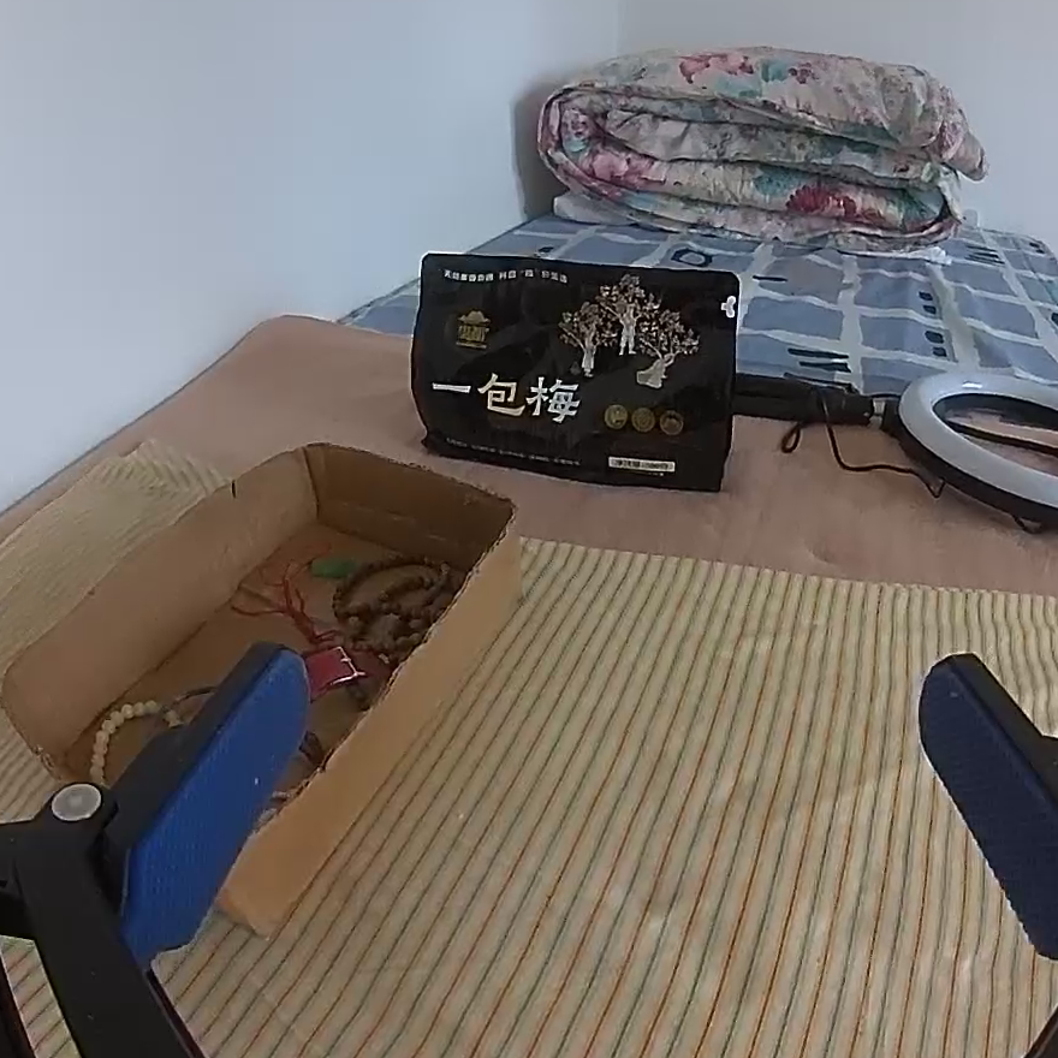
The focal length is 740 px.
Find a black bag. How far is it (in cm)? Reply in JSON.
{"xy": [584, 372], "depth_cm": 52.1}
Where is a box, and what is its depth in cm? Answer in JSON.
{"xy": [156, 631], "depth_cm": 34.5}
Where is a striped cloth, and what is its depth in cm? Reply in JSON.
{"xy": [671, 892], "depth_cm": 25.8}
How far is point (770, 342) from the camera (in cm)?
79.8
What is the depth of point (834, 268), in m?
1.08
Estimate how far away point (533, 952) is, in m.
0.23
